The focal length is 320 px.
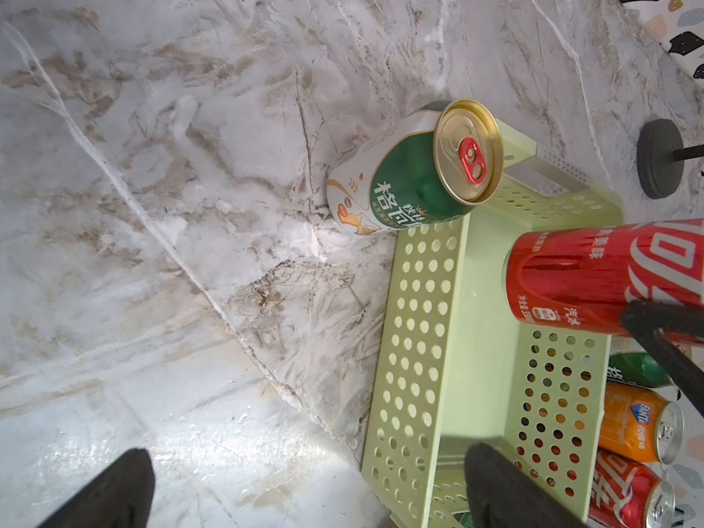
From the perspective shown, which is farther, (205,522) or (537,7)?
(537,7)

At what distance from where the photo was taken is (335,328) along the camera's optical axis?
0.892ft

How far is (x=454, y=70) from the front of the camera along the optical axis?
13.70 inches

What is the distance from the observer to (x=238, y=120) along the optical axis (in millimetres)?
231

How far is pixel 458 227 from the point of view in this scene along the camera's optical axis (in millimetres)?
243

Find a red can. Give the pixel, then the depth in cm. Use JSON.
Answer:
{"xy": [632, 273], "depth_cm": 19.0}

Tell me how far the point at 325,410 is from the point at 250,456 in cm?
6.7

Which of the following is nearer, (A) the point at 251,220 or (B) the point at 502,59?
(A) the point at 251,220

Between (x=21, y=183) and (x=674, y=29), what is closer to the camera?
(x=21, y=183)

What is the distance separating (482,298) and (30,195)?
0.385m

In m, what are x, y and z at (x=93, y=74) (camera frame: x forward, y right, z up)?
(0.183, -0.158, 0.108)

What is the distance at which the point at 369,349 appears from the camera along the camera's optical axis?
0.290 m

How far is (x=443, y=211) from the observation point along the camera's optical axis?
192 millimetres

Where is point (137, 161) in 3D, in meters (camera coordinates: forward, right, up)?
(0.195, -0.139, 0.062)

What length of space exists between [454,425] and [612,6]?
55.3 cm

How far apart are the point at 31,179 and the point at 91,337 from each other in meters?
0.092

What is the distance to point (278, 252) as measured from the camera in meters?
0.246

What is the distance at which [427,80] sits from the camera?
329 millimetres
